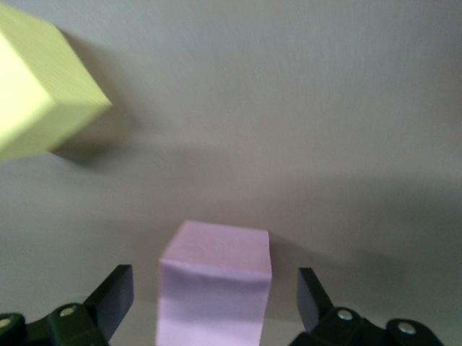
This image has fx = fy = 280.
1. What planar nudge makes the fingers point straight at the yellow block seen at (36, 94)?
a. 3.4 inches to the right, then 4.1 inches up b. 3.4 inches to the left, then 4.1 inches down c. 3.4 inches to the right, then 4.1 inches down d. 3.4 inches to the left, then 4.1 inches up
d
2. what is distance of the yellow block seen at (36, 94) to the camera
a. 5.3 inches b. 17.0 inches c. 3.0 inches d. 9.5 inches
a
